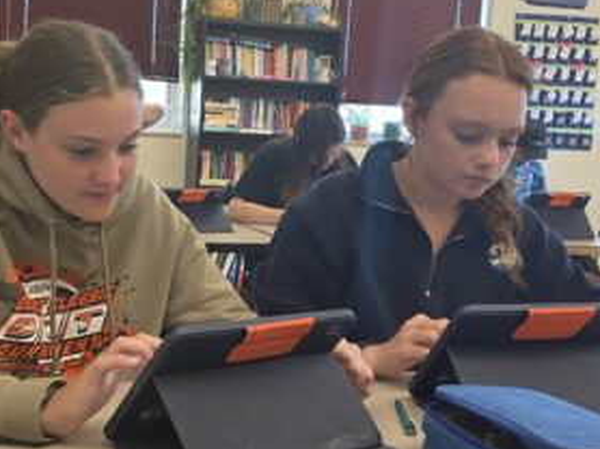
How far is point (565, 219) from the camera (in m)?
4.332
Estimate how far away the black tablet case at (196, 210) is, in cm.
362.1
